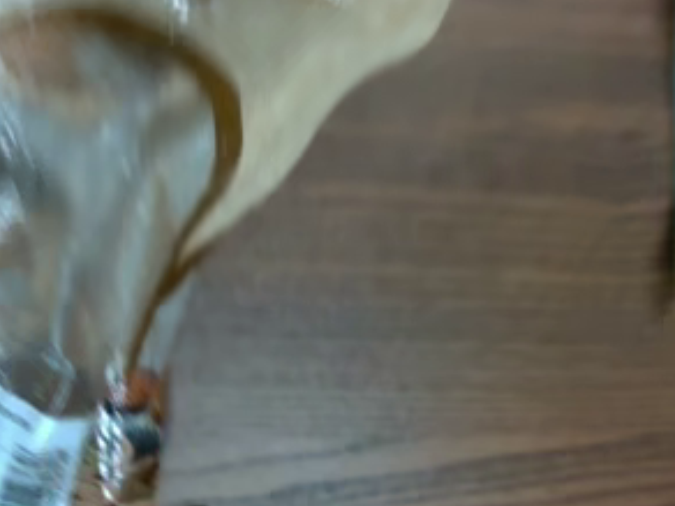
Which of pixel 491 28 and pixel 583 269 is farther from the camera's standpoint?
pixel 583 269

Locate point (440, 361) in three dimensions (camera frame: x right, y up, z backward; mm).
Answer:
(28, -31, -215)

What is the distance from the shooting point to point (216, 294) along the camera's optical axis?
0.20m

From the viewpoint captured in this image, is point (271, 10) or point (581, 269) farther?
point (581, 269)

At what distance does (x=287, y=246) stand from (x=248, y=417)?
0.175 ft

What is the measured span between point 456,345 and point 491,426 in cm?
3.0

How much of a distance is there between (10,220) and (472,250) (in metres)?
0.12

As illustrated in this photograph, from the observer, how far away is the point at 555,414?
0.23 m

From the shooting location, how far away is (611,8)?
0.19m

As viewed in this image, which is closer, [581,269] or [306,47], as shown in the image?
[306,47]

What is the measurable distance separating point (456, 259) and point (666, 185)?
5.7 centimetres

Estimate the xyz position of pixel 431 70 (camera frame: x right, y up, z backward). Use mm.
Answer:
(22, 44, -187)

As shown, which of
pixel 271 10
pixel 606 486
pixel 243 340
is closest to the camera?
pixel 271 10

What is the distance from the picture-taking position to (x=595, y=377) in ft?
0.73

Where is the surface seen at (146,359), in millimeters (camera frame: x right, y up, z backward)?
(-51, -29, -197)

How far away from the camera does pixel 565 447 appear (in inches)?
9.02

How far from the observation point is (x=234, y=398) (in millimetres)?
211

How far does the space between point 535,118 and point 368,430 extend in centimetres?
9.8

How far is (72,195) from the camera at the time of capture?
6.94 inches

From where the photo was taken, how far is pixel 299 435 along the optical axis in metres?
0.22

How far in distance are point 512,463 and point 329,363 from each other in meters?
0.07

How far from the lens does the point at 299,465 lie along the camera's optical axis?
0.22m

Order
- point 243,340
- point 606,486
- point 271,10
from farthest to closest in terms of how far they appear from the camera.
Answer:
point 606,486
point 243,340
point 271,10
